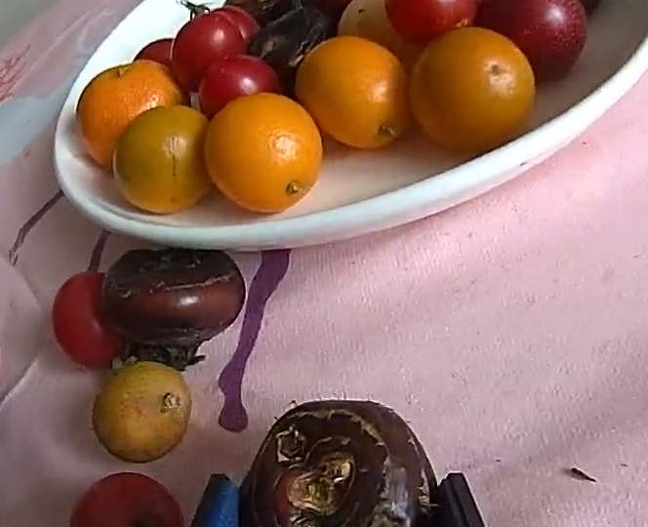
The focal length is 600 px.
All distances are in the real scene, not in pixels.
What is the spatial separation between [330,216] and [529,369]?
0.204 ft

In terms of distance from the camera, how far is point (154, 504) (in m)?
0.133

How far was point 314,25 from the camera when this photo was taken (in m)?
0.218

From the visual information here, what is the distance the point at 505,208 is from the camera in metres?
0.177

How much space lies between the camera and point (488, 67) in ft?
0.519

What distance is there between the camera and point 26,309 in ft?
0.756

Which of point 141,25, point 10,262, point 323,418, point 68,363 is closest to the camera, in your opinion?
point 323,418

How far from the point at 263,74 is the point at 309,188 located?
4.8 centimetres

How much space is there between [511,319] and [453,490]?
0.194ft

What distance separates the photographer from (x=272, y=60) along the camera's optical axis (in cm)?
21.8

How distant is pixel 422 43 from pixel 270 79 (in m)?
0.053

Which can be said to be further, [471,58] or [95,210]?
[95,210]

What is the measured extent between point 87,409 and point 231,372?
5.4 centimetres

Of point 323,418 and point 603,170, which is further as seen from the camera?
point 603,170

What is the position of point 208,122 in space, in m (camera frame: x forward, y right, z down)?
(0.198, -0.039, -0.048)

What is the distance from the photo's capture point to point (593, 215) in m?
0.164

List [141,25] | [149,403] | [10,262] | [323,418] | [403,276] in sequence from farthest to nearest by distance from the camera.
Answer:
[141,25] → [10,262] → [403,276] → [149,403] → [323,418]

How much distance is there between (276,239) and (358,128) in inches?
2.00

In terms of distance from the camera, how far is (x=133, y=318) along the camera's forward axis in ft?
0.533

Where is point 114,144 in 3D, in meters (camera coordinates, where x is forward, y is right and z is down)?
(0.215, -0.079, -0.046)

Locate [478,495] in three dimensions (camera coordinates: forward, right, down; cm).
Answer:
(12.6, 3.5, 5.2)

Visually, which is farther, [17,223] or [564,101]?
[17,223]

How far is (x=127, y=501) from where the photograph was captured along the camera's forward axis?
132 mm
